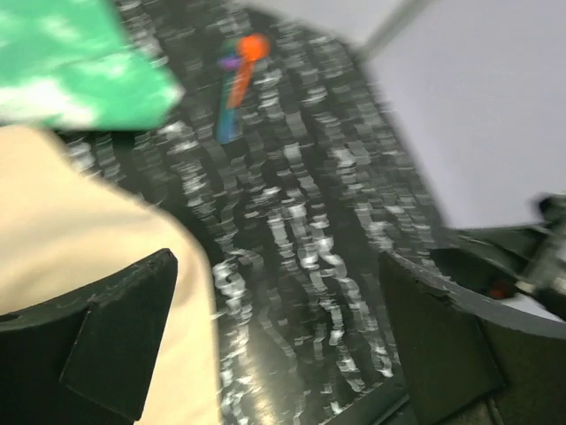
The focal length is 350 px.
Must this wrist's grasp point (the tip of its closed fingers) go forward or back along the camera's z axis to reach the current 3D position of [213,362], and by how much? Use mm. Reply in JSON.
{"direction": "forward", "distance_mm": 186}

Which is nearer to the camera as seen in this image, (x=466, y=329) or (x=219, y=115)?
(x=466, y=329)

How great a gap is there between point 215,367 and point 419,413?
270 mm

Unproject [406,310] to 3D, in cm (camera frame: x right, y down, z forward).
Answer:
(4.2, 3.2, 11.7)

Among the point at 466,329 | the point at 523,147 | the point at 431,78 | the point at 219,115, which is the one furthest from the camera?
the point at 431,78

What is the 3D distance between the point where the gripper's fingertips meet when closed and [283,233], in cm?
31.3

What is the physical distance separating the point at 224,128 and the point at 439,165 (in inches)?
22.03

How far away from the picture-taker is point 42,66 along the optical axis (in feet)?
1.06

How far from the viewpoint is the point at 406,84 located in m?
0.86

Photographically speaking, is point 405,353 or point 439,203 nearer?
point 405,353

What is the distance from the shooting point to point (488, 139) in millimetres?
732

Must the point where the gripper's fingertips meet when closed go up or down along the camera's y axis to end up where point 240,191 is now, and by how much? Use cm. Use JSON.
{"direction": "up", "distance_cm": 5.1}

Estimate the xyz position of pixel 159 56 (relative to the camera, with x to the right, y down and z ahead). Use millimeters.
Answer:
(-172, -220, 471)

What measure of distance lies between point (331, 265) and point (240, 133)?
9.00 inches

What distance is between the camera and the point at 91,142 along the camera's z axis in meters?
0.36

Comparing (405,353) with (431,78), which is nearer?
(405,353)

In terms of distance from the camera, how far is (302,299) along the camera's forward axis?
0.43 meters

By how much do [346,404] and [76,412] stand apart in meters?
0.39

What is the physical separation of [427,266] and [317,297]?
11.24 inches

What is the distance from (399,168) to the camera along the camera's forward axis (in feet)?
2.39

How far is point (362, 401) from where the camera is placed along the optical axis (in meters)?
0.42

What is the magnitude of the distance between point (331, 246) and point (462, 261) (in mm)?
173

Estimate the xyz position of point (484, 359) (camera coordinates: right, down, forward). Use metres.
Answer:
(0.042, 0.030, 0.072)

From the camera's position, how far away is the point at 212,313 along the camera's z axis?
0.36m

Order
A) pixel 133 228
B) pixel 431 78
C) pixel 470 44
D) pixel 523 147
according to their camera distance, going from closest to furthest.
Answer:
1. pixel 133 228
2. pixel 523 147
3. pixel 470 44
4. pixel 431 78

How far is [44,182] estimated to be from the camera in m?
0.30

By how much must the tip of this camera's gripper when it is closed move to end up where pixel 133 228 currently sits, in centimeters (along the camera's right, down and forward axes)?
(-14.8, -0.6, 19.2)
